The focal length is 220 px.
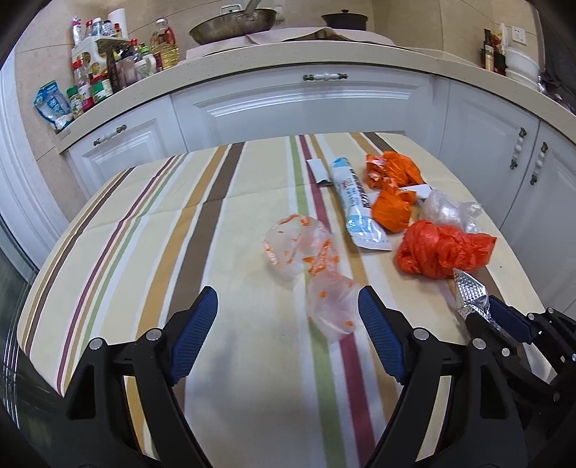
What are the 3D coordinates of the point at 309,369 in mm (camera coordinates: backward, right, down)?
(-131, 14, 94)

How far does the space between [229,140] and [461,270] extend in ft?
1.899

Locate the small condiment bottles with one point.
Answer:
(104,79)

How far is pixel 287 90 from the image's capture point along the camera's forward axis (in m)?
0.485

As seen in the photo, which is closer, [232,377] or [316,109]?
[232,377]

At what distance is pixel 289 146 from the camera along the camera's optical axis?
1.313 feet

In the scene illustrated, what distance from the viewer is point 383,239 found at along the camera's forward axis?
201 mm

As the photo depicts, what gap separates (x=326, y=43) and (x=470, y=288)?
0.573m

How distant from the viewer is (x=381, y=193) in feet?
0.700

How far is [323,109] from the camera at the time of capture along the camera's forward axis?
1.756 ft

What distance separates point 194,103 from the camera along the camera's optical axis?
1.484ft

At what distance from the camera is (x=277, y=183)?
304 mm

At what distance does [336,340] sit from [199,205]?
9.66 inches

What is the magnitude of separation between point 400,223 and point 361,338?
0.377 ft

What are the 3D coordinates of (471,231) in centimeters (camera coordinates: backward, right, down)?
(-17.8, 19.5, -0.2)

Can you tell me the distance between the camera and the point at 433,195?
0.203 meters

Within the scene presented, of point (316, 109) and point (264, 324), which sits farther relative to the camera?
point (316, 109)

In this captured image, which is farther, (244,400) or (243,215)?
(243,215)
